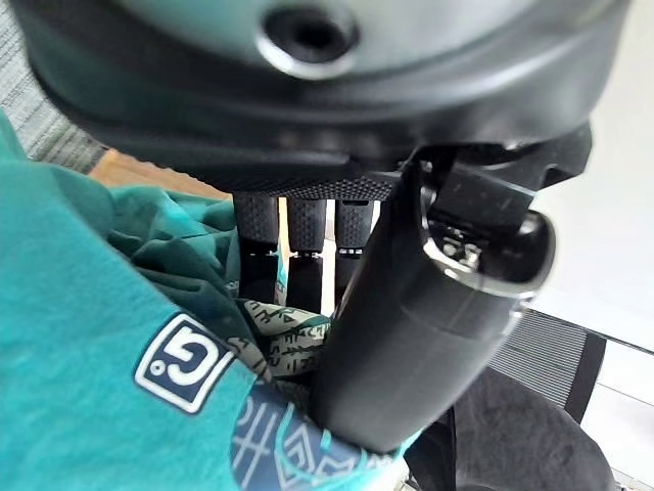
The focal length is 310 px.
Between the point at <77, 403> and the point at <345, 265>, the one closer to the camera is the point at <77, 403>.
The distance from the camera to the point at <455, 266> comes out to 69 mm.
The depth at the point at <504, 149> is 71 mm.
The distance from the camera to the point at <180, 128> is 59 mm.
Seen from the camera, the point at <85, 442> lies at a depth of 81 mm.
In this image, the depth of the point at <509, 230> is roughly 77 mm.
